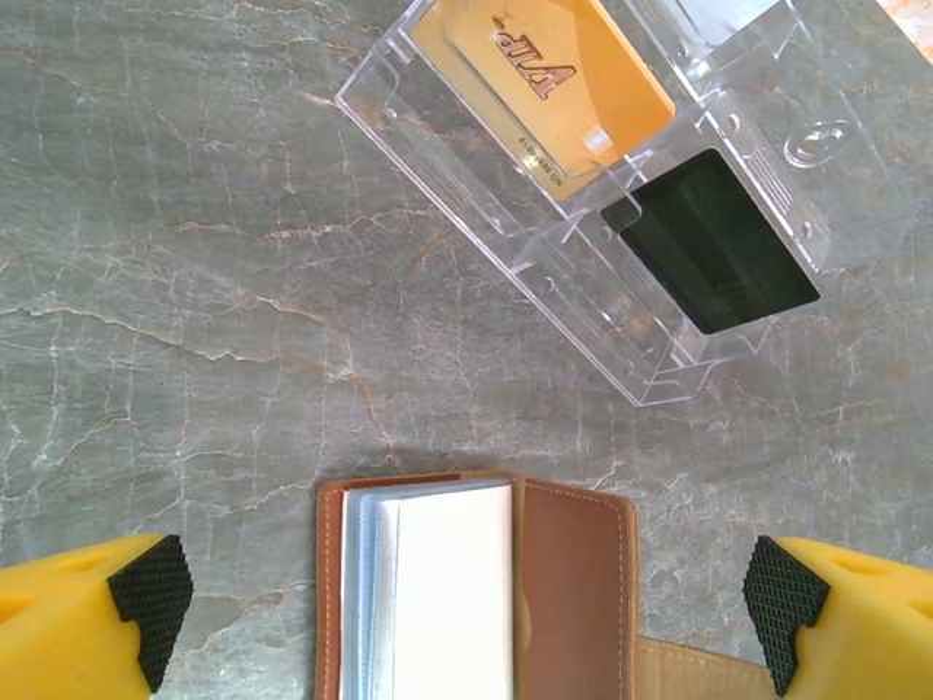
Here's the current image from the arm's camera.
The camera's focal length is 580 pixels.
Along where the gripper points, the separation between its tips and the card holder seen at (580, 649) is 5.9cm.
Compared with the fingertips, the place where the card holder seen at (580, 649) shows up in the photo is lower.
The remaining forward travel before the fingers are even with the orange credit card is 15.8cm.
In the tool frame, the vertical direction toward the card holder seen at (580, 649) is down.
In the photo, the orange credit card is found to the right of the gripper.
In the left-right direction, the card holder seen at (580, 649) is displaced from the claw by 3.8cm right.
